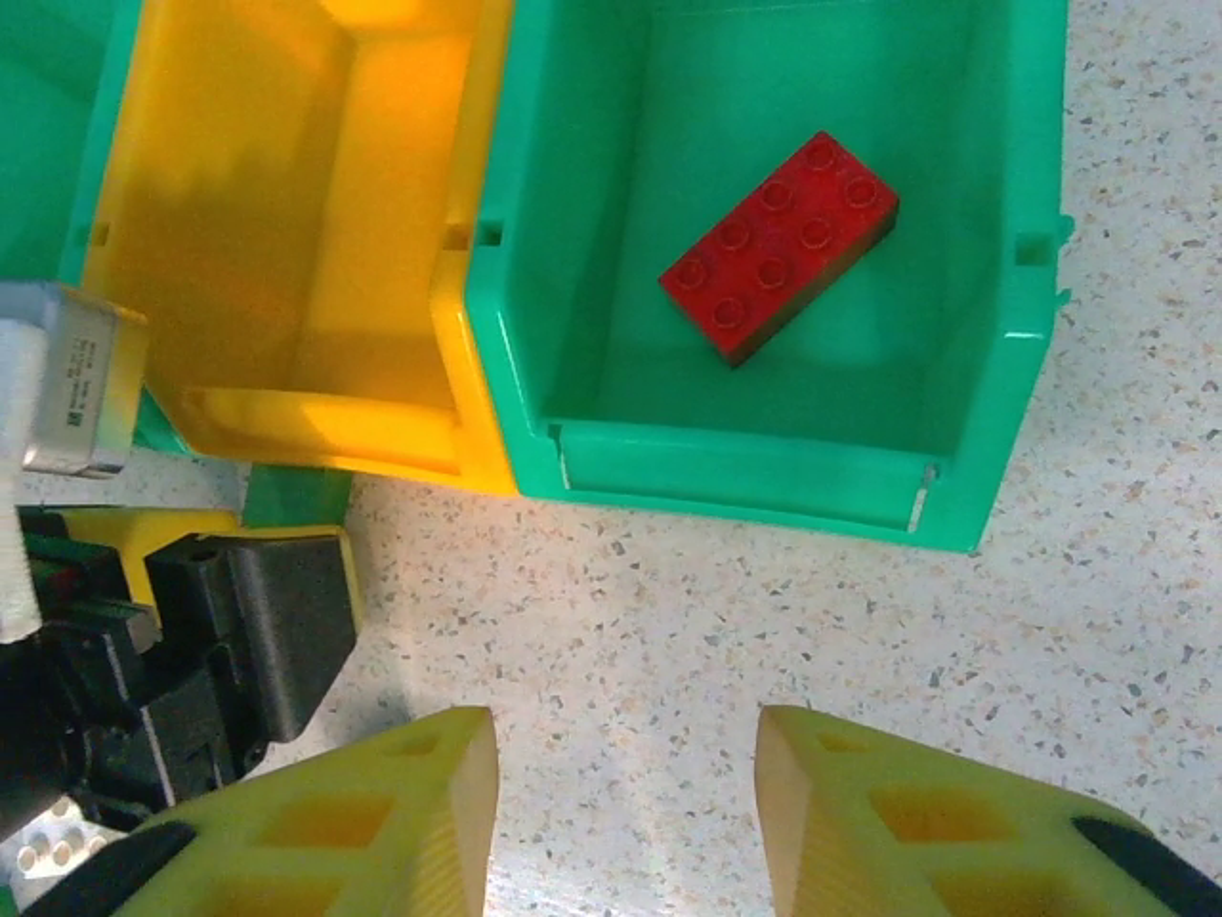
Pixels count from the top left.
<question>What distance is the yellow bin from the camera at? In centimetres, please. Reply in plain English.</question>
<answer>Roughly 26.5 cm.</answer>
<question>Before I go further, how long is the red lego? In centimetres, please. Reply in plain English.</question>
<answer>6.4 cm, roughly.</answer>
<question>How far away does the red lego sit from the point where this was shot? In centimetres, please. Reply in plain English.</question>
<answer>Estimated at 20.9 cm.</answer>
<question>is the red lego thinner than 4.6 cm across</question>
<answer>yep</answer>
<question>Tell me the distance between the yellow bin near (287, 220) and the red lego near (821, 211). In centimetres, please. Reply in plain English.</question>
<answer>About 18.4 cm, straight-line.</answer>
